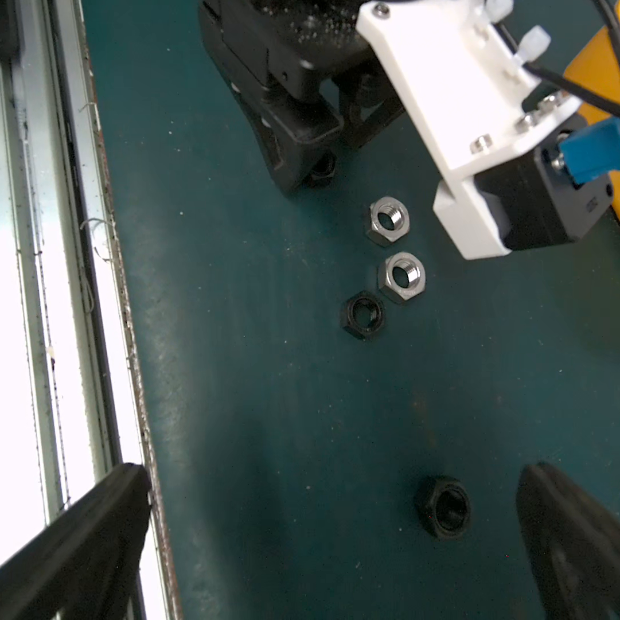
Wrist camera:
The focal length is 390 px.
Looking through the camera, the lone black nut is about 19.4 cm away.
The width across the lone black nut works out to 2.8 cm.
